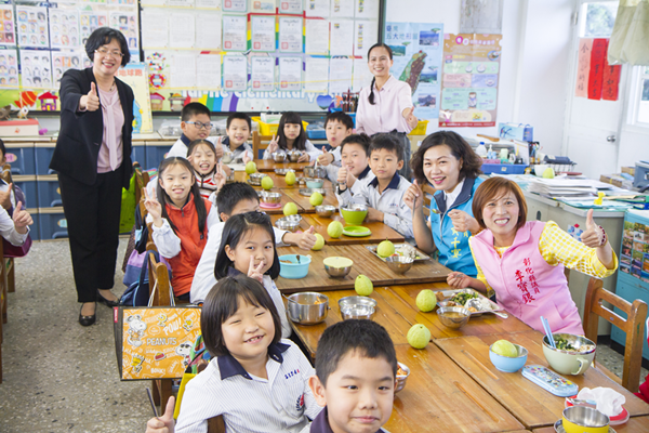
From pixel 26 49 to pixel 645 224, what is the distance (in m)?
4.96

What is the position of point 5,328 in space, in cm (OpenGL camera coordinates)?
(-184, -65, -331)

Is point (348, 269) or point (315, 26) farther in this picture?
point (315, 26)

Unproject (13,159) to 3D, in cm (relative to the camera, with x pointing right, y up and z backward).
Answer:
(-255, 47, -471)

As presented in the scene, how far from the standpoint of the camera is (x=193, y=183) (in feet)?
9.35

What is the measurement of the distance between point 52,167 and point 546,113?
17.2ft

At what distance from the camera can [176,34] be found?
536cm

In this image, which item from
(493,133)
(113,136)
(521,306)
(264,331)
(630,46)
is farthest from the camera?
(493,133)

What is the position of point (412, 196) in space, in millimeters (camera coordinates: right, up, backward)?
(425, 97, -2771)

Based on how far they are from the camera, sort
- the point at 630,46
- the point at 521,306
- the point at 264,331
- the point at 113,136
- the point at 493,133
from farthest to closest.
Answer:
the point at 493,133 → the point at 630,46 → the point at 113,136 → the point at 521,306 → the point at 264,331

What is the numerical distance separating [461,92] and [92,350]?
4.71 meters

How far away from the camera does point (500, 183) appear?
217 cm

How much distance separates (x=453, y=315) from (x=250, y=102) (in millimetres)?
4259

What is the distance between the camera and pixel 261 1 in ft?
18.2

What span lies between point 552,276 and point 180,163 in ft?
5.77

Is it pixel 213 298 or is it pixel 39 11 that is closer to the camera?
pixel 213 298

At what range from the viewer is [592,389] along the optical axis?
4.81ft

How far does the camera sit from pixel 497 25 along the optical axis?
6.20 metres

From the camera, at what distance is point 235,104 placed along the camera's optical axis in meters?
5.68

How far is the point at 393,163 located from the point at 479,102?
3522 mm

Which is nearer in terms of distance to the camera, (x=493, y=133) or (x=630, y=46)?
(x=630, y=46)

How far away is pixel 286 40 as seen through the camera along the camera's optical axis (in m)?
5.68

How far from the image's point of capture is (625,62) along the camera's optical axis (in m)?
5.05
